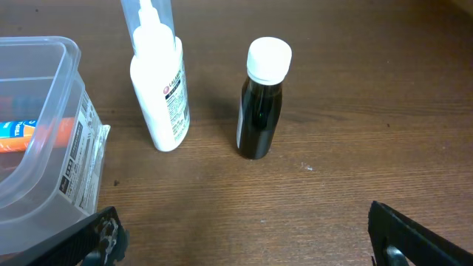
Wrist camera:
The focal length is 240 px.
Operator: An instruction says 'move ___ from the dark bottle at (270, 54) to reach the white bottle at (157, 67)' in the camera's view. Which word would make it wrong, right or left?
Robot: Right.
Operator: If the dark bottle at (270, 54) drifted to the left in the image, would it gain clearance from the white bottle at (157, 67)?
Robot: No.
